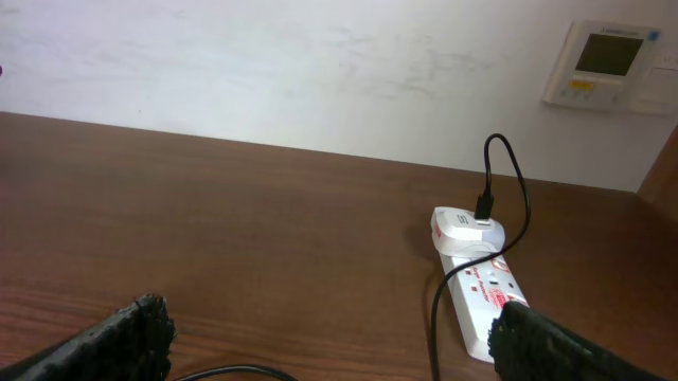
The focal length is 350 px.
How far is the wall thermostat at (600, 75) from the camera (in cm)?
51.5
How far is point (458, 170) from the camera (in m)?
0.630
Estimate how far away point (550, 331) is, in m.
0.073
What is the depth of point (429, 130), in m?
0.603
